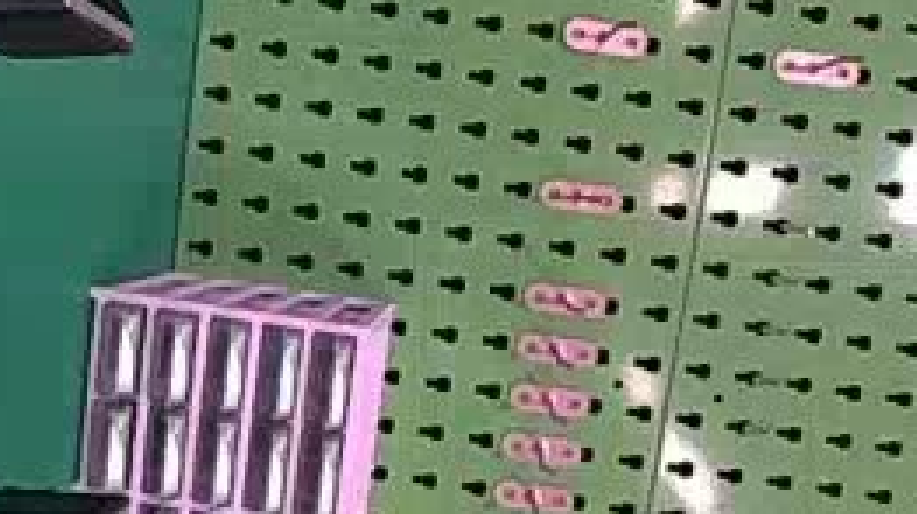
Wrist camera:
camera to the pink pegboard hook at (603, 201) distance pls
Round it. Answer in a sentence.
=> The camera's distance to the pink pegboard hook at (603, 201) comes out to 28 inches.
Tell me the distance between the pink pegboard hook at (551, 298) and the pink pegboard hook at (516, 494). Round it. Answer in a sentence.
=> A straight line from the pink pegboard hook at (551, 298) to the pink pegboard hook at (516, 494) would be 8 inches long.
